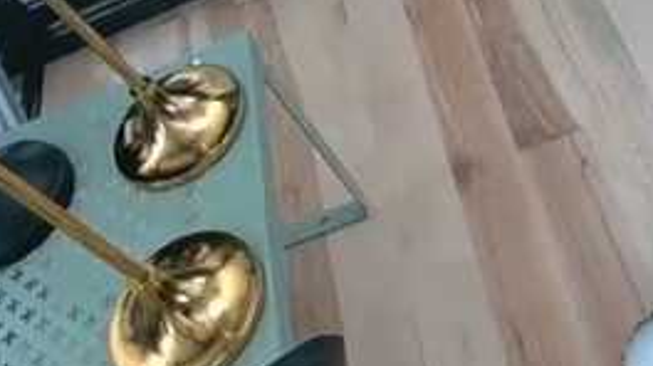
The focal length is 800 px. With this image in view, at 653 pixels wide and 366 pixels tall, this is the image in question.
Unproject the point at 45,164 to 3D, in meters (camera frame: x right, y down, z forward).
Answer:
(-0.128, -0.008, 0.401)

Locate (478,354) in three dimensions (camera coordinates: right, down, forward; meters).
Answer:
(0.082, 0.093, 0.420)

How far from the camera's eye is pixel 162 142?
369 millimetres

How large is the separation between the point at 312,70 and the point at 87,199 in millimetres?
260

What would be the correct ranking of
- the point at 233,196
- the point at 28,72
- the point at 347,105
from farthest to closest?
the point at 28,72 > the point at 347,105 > the point at 233,196

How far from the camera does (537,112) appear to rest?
495mm

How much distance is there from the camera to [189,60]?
40.1 centimetres

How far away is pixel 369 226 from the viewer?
50.3 cm

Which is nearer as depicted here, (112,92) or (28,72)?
(112,92)

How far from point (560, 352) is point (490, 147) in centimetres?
14.8

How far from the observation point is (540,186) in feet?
1.52

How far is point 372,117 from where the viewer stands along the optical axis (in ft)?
1.82

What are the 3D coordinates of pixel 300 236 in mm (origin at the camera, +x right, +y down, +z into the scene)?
(-15, 35, 523)

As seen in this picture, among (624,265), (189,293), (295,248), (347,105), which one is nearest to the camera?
(189,293)

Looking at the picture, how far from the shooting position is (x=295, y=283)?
0.50m

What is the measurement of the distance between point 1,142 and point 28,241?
0.08m

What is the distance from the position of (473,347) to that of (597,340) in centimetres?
6.7

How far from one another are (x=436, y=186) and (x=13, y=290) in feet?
0.80

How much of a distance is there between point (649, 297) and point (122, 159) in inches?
10.50

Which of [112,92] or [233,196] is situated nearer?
[233,196]

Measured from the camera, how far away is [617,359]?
38.3cm

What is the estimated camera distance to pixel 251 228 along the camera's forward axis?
330 mm
